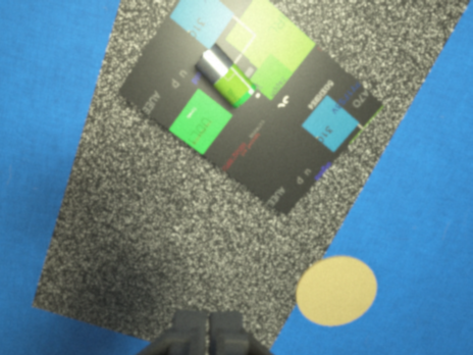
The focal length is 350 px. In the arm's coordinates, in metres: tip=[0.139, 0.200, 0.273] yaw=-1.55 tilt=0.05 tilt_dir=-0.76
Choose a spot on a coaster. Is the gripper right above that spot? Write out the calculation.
Coaster: pixel (335, 290)
Spot straight below the gripper: (203, 151)
Error right in the image ≈ 0.161 m
Error up in the image ≈ -0.169 m
Image right, in the arm's axes = (cos(yaw), sin(yaw)) = (cos(-1.55), sin(-1.55)) = (0.021, -1.000)
Image up, in the arm's axes = (-sin(yaw), cos(yaw)) = (1.000, 0.021)
Move = error right × image right + error up × image up = 0.161 × (0.021, -1.000) + (-0.169) × (1.000, 0.021) = (-0.166, -0.165) m
Target = tip + move = (0.139, 0.200) + (-0.166, -0.165) = (-0.027, 0.035) m
Length of the move = √((-0.166)² + (-0.165)²) = 0.234 m
Lined up (within 0.02 m)? 0.234 ≥ 0.02, so no
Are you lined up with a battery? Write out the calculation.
Battery: pixel (225, 75)
Spot straight below the gripper: (203, 151)
Error right in the image ≈ 0.017 m
Error up in the image ≈ 0.069 m
Image right, in the arm's axes = (cos(yaw), sin(yaw)) = (cos(-1.55), sin(-1.55)) = (0.021, -1.000)
Image up, in the arm's axes = (-sin(yaw), cos(yaw)) = (1.000, 0.021)
Move = error right × image right + error up × image up = 0.017 × (0.021, -1.000) + 0.069 × (1.000, 0.021) = (0.069, -0.016) m
Target = tip + move = (0.139, 0.200) + (0.069, -0.016) = (0.208, 0.184) m
Length of the move = √(0.069² + (-0.016)²) = 0.071 m
Lined up (within 0.02 m)? 0.071 ≥ 0.02, so no
